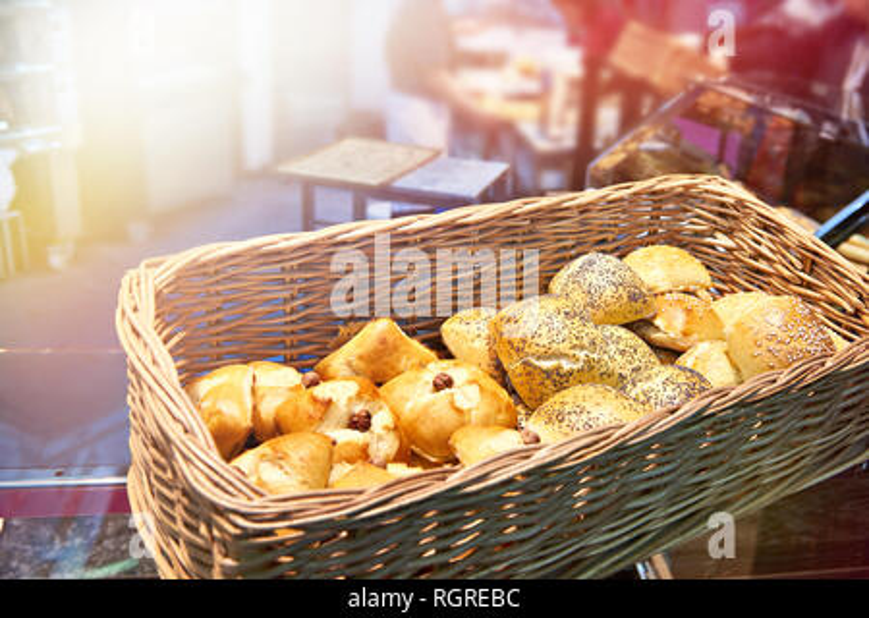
Question: Give me the range from the camera to the bread roll at (562,350). [m]
Answer: From the lens, the bread roll at (562,350) is about 0.784 m away.

Question: Is pixel (659,425) in excess of 0.5 m from the lens?
Answer: yes

Question: Depth to pixel (705,199), please. [m]
Answer: The range from the camera to pixel (705,199) is 0.958 m.

Question: Under 0.5 m from the camera, pixel (6,68)?
Answer: no

Question: Compute the depth of pixel (692,491) in camera coordinates. [m]
Answer: By my estimate, pixel (692,491) is 0.711 m from the camera.

Question: What's the length of the vector from pixel (705,199) to the bread roll at (562,350) (m)?
Answer: Going straight from pixel (705,199) to the bread roll at (562,350) covers 0.249 m.

